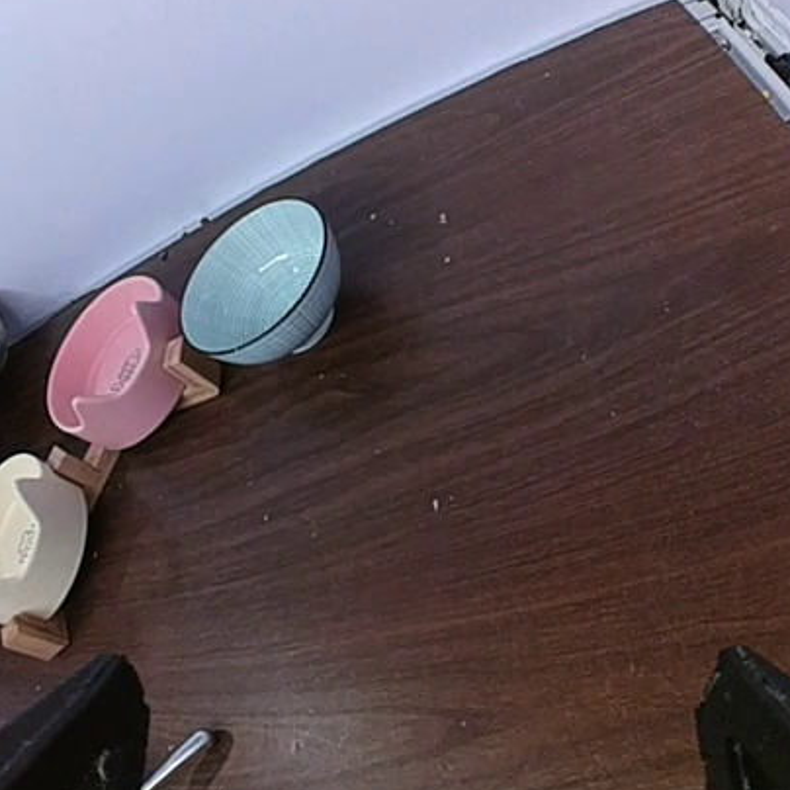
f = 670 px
To center the gripper on the pale blue bowl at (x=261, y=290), go left or right?
left
How much further along its pointing direction must the tool tip go to reach the level of the pale blue bowl? (Unit: inches) No need to be exact.
13
